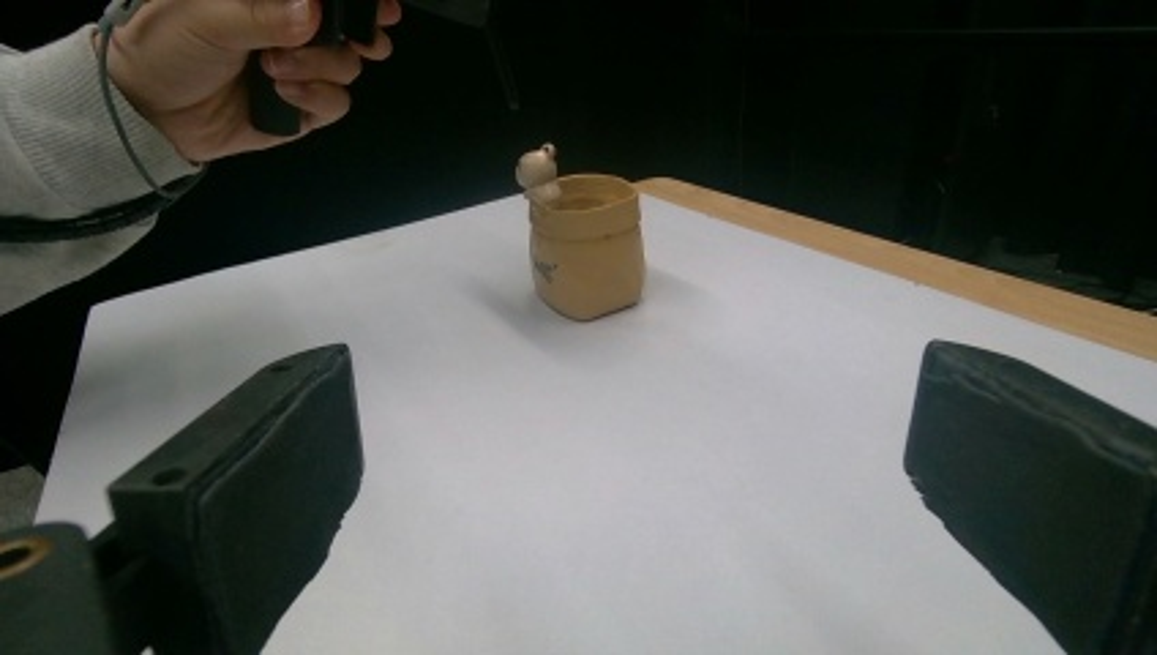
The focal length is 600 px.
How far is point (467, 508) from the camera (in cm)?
25.7
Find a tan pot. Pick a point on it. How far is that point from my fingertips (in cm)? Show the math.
Where the fingertips would meet: pixel (624, 362), depth: about 11.2 cm
Tan pot: pixel (588, 246), depth: about 36.8 cm
Ahead = object depth - fingertip depth = 36.8 - 11.2 = 25.6 cm
Right of the fingertips: about -0.2 cm
Down from the fingertips: about -5.6 cm
Straight-line distance = sqrt(ahead^2 + right^2 + down^2) = sqrt(25.6^2 + (-0.2)^2 + (-5.6)^2) = 26.2 cm
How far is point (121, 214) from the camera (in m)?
0.311
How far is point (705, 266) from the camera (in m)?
0.455
